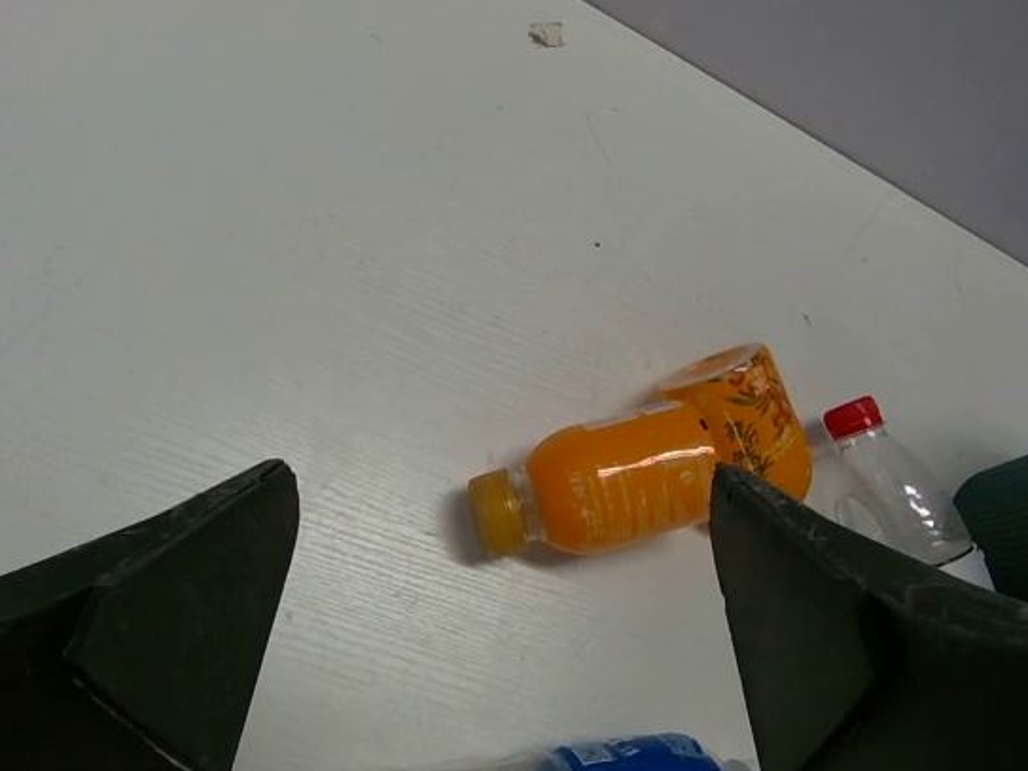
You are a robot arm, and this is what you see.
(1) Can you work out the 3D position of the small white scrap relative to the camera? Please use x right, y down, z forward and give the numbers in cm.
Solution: 1.2, -25.0, 51.1
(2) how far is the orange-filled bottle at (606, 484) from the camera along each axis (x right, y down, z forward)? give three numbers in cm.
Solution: 3.7, 4.1, 34.5
